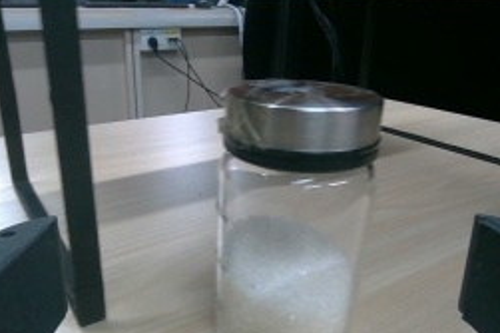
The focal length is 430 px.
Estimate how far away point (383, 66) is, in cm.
126.6
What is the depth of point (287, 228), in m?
0.178
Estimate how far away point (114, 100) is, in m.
1.690
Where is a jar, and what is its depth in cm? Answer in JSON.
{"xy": [299, 126], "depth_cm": 16.2}
